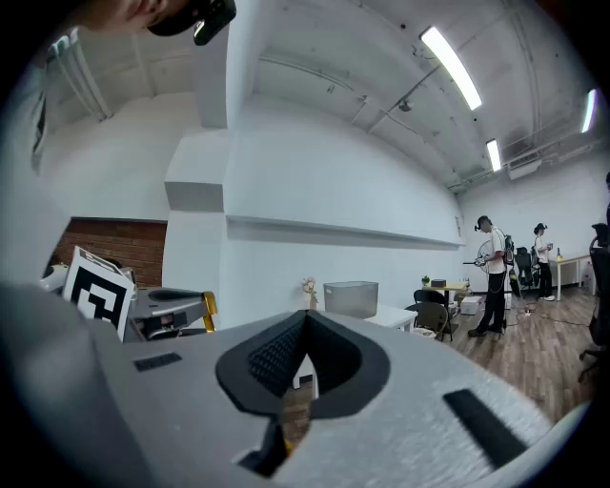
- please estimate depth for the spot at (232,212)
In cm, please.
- Around 97.2 cm.
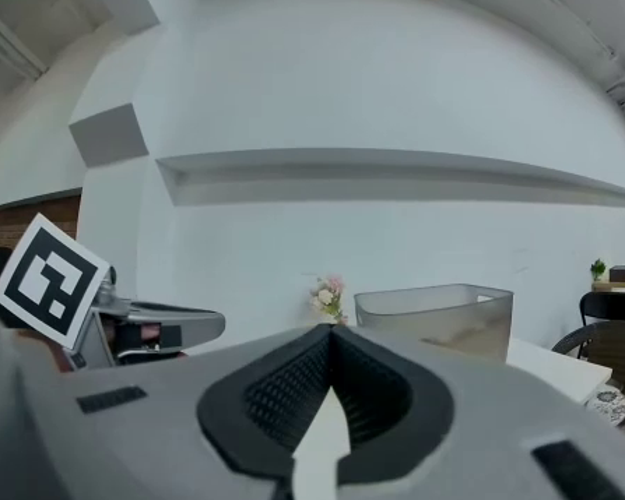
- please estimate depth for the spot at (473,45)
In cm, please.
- Around 71.3 cm.
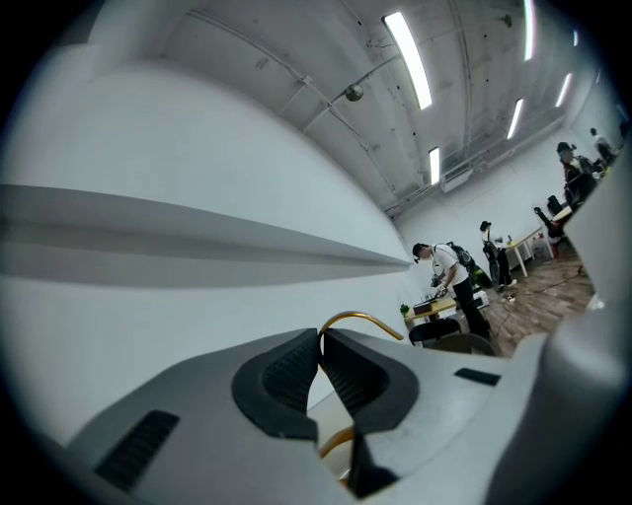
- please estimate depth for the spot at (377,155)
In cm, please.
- Around 240.8 cm.
